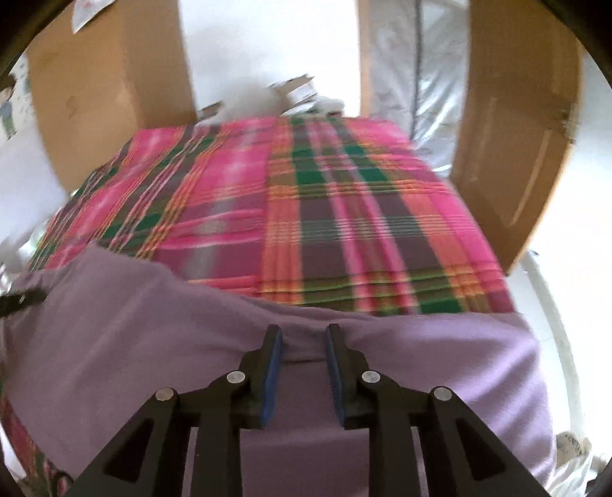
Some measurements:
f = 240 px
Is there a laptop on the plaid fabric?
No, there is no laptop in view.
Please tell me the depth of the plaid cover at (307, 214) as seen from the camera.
It's about 21.9 cm away.
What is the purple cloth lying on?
It is lying on a surface covered with plaid fabric.
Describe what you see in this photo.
Two dark gripper fingers reach in from the bottom of the view, over a soft purple cloth. Behind it is a surface covered in bright plaid fabric with pink, green, orange and dark stripes. Further back are a white wall, a brown door and a large brown panel or box.
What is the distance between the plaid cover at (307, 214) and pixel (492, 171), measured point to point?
About 144.6 cm.
